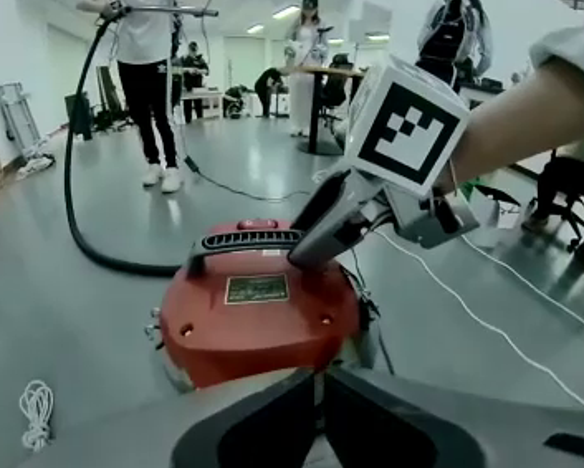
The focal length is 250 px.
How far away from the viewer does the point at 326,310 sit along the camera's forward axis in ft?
0.746

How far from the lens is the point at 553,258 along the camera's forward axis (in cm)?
108.0

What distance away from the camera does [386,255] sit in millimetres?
1102

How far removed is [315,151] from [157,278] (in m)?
2.092

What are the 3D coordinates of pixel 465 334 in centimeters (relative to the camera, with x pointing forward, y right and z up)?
(71.3, 60.6, -35.5)

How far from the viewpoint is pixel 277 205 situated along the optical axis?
4.821 ft

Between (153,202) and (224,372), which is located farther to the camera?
(153,202)

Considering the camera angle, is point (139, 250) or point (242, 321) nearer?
point (242, 321)

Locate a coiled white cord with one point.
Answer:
[37, 414]

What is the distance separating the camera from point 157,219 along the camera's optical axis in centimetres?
129.4

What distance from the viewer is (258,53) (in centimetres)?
649.2

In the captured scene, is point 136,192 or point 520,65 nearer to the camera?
point 136,192

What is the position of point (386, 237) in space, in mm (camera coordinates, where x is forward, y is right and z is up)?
(1225, 484, -15)

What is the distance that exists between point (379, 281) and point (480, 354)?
462mm

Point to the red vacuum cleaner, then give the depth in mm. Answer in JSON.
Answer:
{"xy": [260, 315], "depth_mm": 221}

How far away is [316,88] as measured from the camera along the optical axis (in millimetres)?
2276

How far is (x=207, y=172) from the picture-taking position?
190.4 cm

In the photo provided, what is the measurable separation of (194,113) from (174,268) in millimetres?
5015

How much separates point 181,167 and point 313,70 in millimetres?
1381
